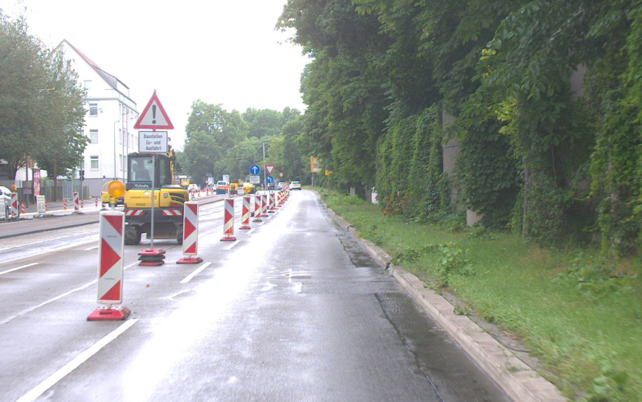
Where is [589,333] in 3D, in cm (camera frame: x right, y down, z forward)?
(236, 115, 1186)

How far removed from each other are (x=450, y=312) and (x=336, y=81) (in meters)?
58.9

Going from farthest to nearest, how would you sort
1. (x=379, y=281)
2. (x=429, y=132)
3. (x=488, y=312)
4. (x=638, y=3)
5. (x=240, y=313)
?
(x=429, y=132) > (x=379, y=281) > (x=638, y=3) > (x=240, y=313) > (x=488, y=312)

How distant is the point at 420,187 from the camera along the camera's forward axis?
4964 cm

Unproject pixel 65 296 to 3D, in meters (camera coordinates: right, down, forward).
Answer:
(-3.62, 1.34, 19.15)

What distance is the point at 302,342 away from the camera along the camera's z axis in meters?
13.8

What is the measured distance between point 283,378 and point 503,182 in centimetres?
2486

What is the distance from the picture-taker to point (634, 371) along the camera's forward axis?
9.44 m

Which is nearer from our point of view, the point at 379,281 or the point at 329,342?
the point at 329,342

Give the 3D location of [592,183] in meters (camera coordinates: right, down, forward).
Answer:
(4.59, -0.29, 22.80)

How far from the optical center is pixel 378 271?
2479 centimetres

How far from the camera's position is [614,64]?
2055cm

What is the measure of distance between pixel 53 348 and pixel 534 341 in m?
4.69

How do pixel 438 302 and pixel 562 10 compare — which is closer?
pixel 438 302

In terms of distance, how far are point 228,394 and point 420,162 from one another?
45.4 meters

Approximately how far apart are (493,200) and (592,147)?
1278cm

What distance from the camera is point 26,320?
15.8 metres

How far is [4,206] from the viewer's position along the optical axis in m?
58.1

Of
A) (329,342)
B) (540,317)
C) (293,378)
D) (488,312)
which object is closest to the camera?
(293,378)

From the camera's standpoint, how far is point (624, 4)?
64.5 feet

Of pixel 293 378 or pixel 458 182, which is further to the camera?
pixel 458 182

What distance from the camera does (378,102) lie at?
66.8 metres

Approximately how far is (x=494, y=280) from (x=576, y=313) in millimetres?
4525
